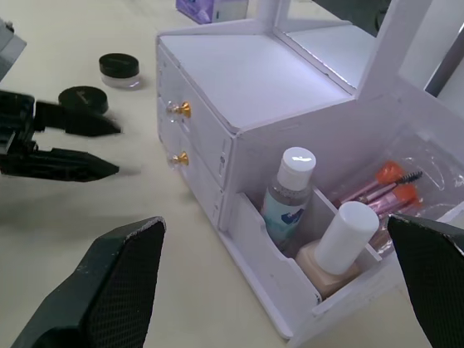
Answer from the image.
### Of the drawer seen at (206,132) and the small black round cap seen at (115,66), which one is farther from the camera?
small black round cap

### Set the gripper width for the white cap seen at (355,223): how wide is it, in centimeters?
2.3

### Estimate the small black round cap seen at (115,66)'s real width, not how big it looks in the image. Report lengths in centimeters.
5.1

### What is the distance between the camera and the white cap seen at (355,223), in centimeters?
18.3

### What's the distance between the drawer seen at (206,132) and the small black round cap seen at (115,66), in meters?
0.267

